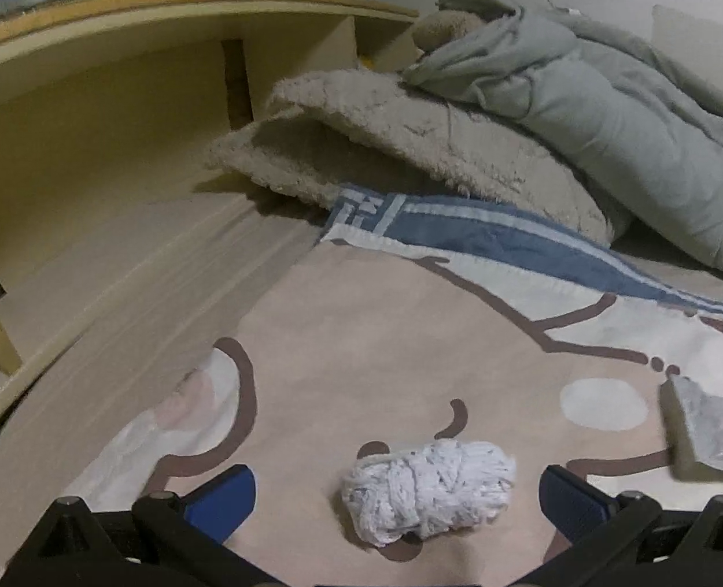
From where this photo was taken, how far away is the fuzzy beige pillow near [415, 138]?
Answer:
16.1 inches.
distance from camera to the wooden headboard shelf near [108, 91]?
Answer:
20.7 inches.
So how far away from us is the cartoon-print blanket near [374, 327] in this picture?
Answer:
11.9 inches.
Estimate the distance between the camera and the plush toy near [445, 25].
Answer:
17.9 inches.
Order the spot at pixel [657, 174] and the spot at pixel [504, 547] by distance to the camera: which is closest?
Answer:
The spot at pixel [504, 547].
In three-dimensional space, how far apart are the spot at pixel [568, 341] and the wooden headboard shelf near [108, 91]?
Answer:
27.1 inches.
camera to the spot at pixel [445, 311] distance pls
Answer:
12.6 inches.
